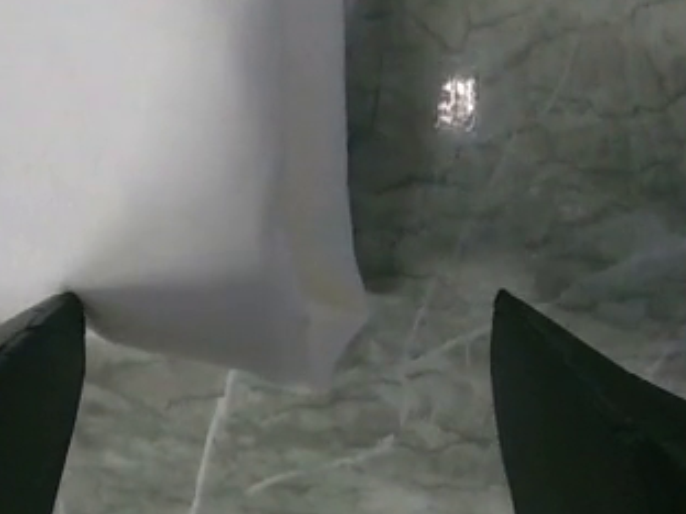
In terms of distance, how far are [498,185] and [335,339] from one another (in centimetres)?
4.0

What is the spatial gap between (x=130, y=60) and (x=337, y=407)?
0.093 meters

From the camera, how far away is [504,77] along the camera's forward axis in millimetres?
142

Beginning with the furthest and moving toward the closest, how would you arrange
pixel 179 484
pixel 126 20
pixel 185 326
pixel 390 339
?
pixel 179 484 > pixel 390 339 > pixel 185 326 > pixel 126 20

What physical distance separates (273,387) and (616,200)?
0.283 feet

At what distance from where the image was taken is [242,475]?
210 mm

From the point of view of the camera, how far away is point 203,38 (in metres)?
0.121

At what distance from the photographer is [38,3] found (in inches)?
5.15

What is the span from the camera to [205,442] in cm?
20.9

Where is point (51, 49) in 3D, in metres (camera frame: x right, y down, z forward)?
(-0.046, -0.033, 0.133)

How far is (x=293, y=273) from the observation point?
0.137 metres

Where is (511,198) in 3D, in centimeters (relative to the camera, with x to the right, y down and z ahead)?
(2.9, -1.0, 15.2)

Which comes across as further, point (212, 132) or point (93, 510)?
point (93, 510)

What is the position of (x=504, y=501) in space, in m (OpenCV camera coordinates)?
(0.034, 0.051, 0.185)

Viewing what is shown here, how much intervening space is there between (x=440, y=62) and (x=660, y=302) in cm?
5.6

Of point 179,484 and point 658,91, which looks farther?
point 179,484

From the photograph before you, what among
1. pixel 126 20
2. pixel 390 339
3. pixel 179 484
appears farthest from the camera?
pixel 179 484

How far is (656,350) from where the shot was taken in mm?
156

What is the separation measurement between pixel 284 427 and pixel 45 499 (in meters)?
0.074

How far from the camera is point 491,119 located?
14.7cm

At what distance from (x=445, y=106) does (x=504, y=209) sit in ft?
0.070

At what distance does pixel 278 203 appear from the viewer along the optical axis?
130 mm
